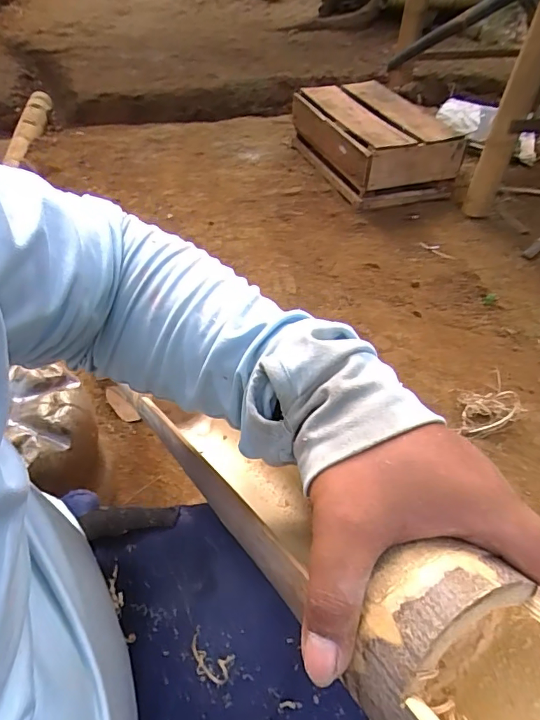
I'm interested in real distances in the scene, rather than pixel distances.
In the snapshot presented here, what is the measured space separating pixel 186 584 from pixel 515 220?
153.8 centimetres

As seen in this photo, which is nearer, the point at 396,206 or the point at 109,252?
the point at 109,252

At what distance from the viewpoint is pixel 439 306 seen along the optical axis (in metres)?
1.191

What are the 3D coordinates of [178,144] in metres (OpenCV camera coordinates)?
(-0.362, -0.852, 1.815)

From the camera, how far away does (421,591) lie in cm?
17.0

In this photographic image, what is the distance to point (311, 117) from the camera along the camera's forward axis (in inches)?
62.82

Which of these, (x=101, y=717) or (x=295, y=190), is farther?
(x=295, y=190)

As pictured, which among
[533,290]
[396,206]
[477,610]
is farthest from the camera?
[396,206]

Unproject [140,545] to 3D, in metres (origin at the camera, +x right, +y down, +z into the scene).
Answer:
(-0.098, 0.140, 0.346)

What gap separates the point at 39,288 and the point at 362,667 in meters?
0.210

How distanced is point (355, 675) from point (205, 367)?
0.511 ft

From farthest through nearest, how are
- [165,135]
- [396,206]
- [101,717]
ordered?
[165,135], [396,206], [101,717]

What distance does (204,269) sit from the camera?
0.929 ft

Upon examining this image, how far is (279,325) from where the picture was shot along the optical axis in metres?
0.243

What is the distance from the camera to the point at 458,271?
1.282 m

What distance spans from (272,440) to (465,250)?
4.261 feet

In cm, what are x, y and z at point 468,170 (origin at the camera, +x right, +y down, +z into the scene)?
(74.8, -71.2, 172.2)

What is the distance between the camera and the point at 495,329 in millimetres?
1132

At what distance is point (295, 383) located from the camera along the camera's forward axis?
0.214m

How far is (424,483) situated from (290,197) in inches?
57.91

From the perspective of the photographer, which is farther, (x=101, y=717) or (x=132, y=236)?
(x=132, y=236)

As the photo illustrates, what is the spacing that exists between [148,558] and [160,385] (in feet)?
0.458

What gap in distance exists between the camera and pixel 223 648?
0.281m
